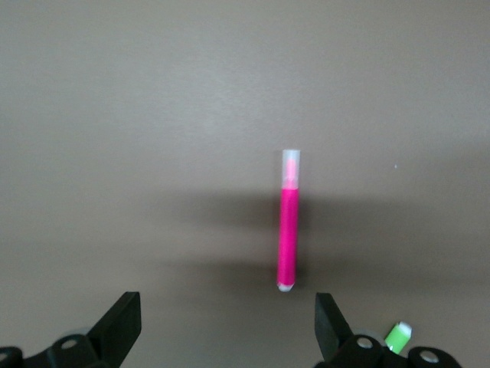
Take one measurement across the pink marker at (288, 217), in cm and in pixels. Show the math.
True size ≈ 13.6 cm
Edge pixels: (285, 291), (292, 150)
Apparent size = √((292 - 285)² + (291 - 150)²) = 141 px
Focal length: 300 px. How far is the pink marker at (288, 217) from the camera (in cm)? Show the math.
Distance = focal length × true size / apparent size = 300 × 13.6 / 141 = 28.9 cm
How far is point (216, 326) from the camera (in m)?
0.298
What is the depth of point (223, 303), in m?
0.295
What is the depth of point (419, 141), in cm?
27.2
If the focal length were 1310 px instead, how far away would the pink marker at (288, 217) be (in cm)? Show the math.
Distance = focal length × true size / apparent size = 1310 × 13.6 / 141 = 126.4 cm
